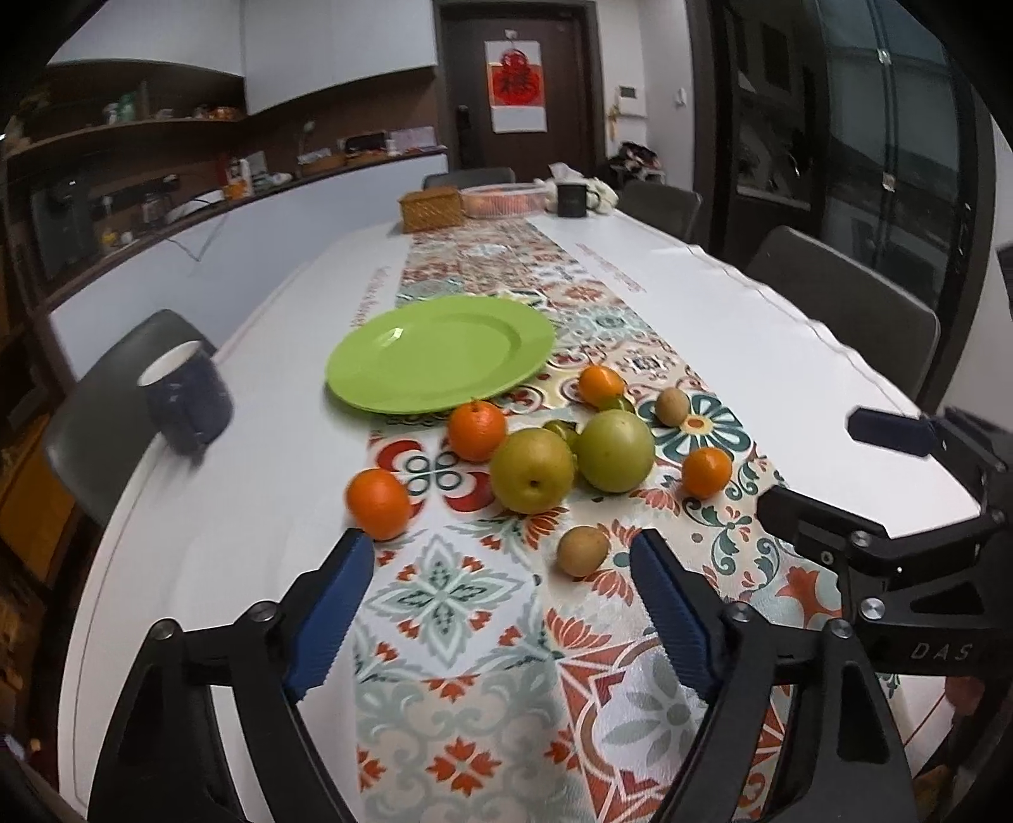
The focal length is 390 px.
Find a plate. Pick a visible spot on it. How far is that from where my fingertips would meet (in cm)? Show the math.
Where the fingertips would meet: pixel (501, 531), depth ≈ 13.1 cm
Plate: pixel (444, 352), depth ≈ 38.0 cm
Forward = object depth − fingertip depth = 38.0 − 13.1 = 24.9 cm
Right of the fingertips ≈ -5.7 cm
Down from the fingertips ≈ -11.2 cm
Distance = √(forward² + right² + down²) = √(24.9² + (-5.7)² + (-11.2)²) = 27.9 cm
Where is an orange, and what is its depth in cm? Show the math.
Pixel: (378, 501)
Edge pixels: (360, 472), (398, 535)
Size in pixels = √((398 − 360)² + (535 − 472)²) = 74 px
Real size ≈ 4.2 cm
Depth = focal length × real size ÷ size in pixels = 390 × 4.2 ÷ 74 = 22.1 cm
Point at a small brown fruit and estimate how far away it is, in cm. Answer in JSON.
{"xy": [582, 549], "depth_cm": 18.6}
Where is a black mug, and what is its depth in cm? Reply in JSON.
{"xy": [571, 195], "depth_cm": 88.9}
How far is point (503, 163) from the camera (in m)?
2.072
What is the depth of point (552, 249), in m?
0.681
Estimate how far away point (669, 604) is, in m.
0.084
